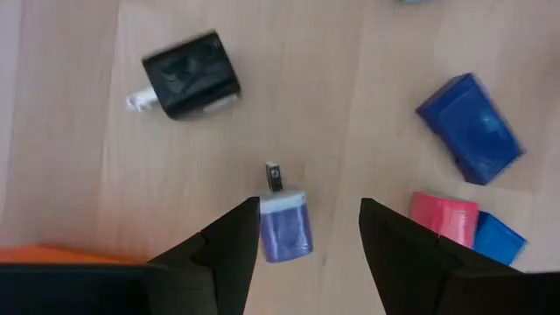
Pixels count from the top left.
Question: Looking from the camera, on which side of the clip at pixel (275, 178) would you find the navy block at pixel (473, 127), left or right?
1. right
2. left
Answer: 1. right

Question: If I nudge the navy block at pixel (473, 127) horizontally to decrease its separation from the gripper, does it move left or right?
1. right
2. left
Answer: 2. left

